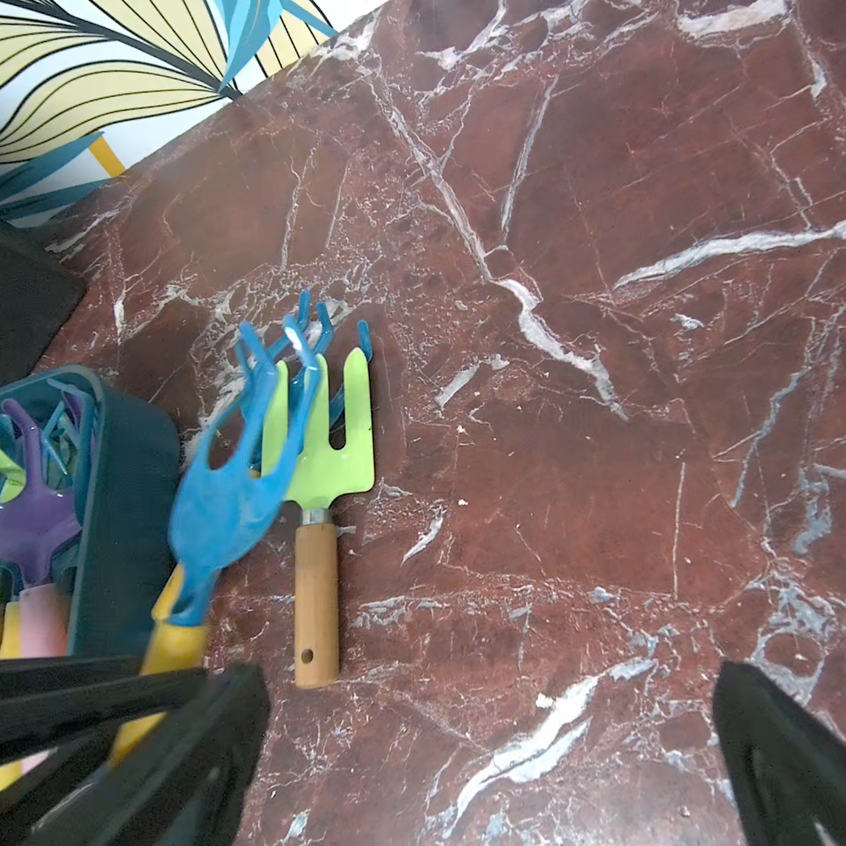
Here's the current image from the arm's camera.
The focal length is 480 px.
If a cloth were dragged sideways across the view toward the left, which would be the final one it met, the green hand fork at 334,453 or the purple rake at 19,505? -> The purple rake
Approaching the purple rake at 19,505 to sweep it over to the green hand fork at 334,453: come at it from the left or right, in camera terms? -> Left
